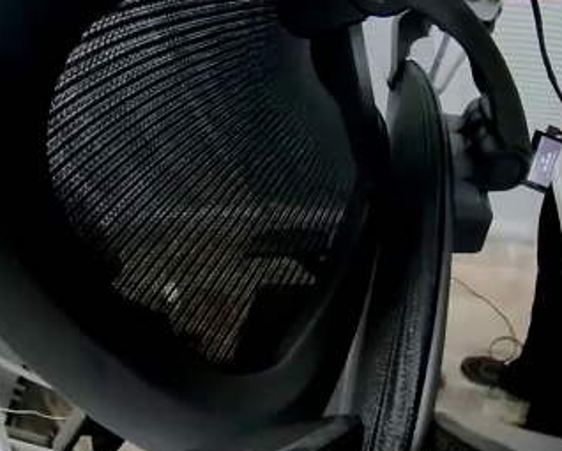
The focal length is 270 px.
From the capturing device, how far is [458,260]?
3.846ft

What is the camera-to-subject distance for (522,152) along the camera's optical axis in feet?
0.67

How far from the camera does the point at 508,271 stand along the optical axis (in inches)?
38.83

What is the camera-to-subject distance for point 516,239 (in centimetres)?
107.2

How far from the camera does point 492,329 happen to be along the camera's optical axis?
0.85 m

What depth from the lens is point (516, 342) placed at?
75.1 cm

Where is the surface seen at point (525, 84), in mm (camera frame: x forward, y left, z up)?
(681, -817, 594)

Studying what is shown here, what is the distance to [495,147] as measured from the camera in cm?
21.7

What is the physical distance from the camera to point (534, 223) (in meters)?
0.99

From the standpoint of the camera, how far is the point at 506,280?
96.3 cm
